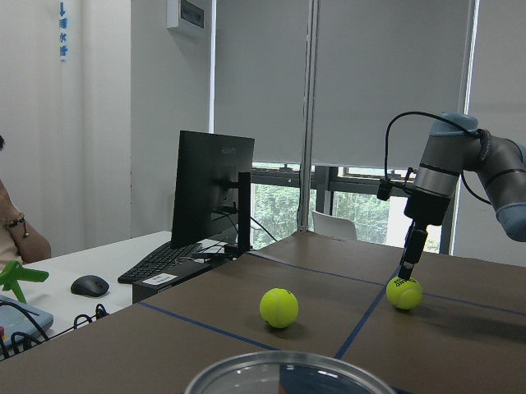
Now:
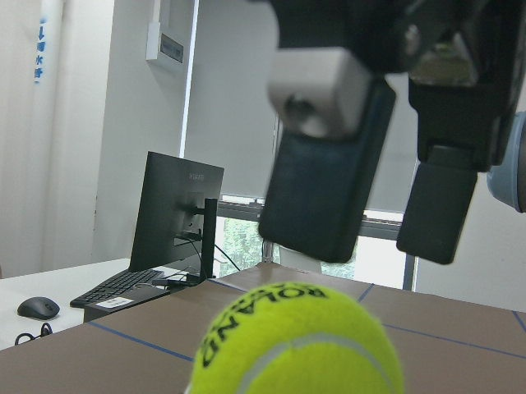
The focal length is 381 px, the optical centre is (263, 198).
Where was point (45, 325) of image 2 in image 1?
[99, 306]
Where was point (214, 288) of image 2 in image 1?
[254, 261]
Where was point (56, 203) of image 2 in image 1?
[93, 180]
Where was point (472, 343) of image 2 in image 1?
[519, 310]
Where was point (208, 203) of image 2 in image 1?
[241, 177]
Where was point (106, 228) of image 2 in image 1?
[142, 201]
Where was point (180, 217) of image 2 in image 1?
[215, 192]
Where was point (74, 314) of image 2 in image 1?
[123, 290]
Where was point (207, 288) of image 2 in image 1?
[247, 261]
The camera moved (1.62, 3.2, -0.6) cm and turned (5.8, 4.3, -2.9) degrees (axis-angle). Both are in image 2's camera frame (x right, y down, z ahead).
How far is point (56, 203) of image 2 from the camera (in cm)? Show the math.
In image 1: (93, 180)
Lens distortion: small
Without the rotation = (93, 180) rotated by (-5.8, -4.3, 2.9) degrees = (58, 209)
Parallax in y = 209 − 203 = 6 px, too small to triangulate
Depth by eye ≈ 233.7 cm
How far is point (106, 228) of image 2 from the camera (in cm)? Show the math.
In image 1: (142, 201)
Lens distortion: small
Without the rotation = (142, 201) rotated by (-5.8, -4.3, 2.9) degrees = (108, 233)
Parallax in y = 233 − 228 = 5 px, too small to triangulate
Depth by eye ≈ 231.6 cm
